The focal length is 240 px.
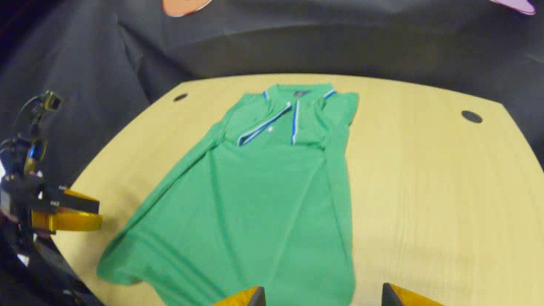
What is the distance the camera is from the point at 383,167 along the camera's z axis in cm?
30.8

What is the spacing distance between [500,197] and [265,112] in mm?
466

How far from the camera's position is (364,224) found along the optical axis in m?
0.24

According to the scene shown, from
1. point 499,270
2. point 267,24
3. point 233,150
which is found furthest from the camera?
point 267,24

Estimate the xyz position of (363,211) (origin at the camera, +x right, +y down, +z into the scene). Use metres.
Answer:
(0.107, 0.077, 0.256)

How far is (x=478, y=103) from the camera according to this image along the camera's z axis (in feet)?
1.40

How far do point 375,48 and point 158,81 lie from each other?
2.628ft

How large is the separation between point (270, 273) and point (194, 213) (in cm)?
14.9

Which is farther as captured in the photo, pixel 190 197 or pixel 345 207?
pixel 190 197

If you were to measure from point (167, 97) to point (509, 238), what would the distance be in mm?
1024

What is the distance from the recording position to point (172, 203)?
13.32 inches

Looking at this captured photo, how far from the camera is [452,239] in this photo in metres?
0.19

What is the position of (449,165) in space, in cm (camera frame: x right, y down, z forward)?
(26.1, 1.0, 28.1)

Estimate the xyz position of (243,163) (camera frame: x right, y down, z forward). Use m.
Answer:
(-0.046, 0.018, 0.379)

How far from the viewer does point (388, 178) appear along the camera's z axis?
290 mm

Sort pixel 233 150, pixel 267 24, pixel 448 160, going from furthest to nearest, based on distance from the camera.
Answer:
1. pixel 267 24
2. pixel 233 150
3. pixel 448 160

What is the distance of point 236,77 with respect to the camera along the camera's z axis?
0.81 m

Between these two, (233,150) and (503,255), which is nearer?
(503,255)

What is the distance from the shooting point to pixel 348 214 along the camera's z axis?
25.4 centimetres

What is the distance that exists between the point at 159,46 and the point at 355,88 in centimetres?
73.8

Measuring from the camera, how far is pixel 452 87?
19.80 inches

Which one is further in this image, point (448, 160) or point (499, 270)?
point (448, 160)

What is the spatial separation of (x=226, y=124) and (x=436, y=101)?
0.48m
